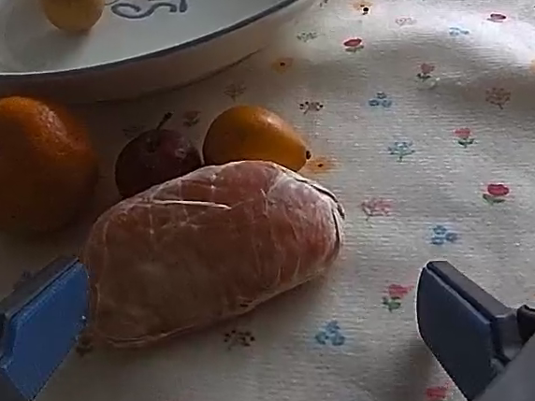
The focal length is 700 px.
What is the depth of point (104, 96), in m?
0.220
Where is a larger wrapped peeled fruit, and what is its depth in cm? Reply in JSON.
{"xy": [217, 250], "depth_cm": 16.7}
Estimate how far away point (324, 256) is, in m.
0.171
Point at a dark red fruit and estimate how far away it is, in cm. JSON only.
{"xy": [158, 162], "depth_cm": 19.2}
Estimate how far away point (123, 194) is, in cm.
19.6
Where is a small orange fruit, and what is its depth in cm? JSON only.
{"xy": [254, 138], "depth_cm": 19.2}
